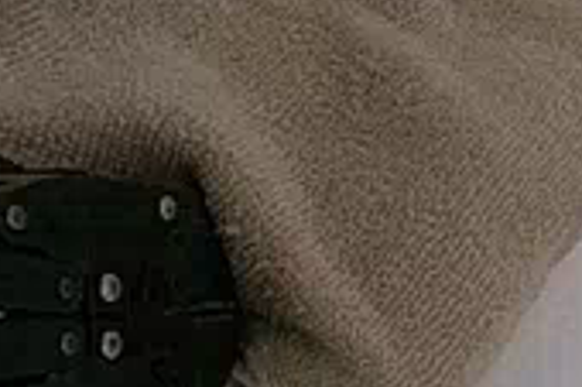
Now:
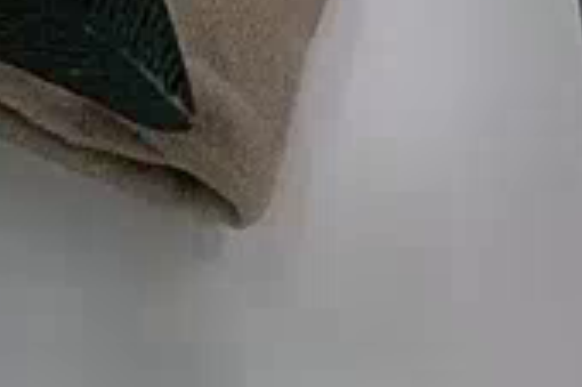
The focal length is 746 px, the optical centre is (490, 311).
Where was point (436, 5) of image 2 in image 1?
out of view
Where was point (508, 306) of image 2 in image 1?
out of view
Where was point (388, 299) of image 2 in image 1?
out of view
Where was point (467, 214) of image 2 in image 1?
out of view
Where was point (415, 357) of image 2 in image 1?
out of view
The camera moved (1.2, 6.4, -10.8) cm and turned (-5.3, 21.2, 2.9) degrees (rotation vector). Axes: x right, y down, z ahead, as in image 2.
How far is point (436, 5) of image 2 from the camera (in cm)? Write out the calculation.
In image 1: out of view, so can't triangulate
Estimated depth ≈ 40.6 cm
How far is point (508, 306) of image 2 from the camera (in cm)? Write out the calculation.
In image 1: out of view, so can't triangulate
Estimated depth ≈ 39.2 cm
